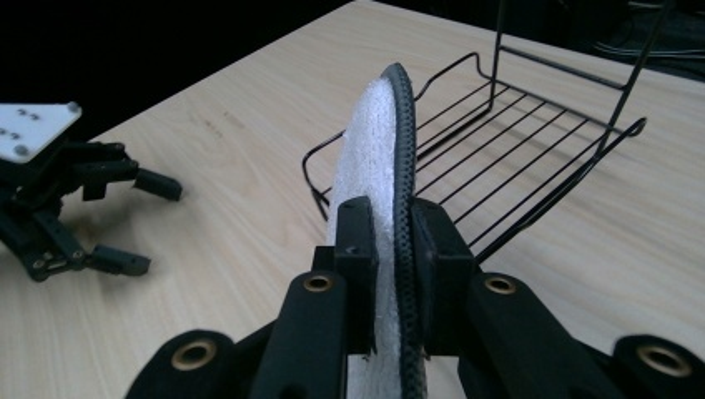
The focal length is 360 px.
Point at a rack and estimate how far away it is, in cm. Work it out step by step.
Location: (509, 147)
Endpoints: (495, 46), (599, 158)
Size in the image = √((599 − 495)² + (158 − 46)²) = 153 px
Physical size ≈ 12.3 cm
Depth = focal length × physical size / size in the image = 360 × 12.3 / 153 = 28.9 cm
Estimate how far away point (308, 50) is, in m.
0.510
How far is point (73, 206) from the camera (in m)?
0.381
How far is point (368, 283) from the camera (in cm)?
7.5
